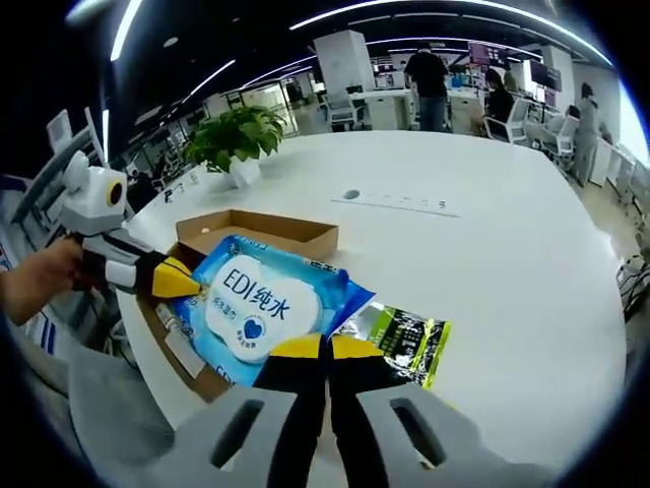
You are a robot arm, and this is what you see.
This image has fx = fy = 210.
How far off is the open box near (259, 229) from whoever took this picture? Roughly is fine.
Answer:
44 cm
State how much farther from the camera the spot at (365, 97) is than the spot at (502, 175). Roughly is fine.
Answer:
213 cm
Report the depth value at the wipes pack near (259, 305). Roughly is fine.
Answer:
15 cm
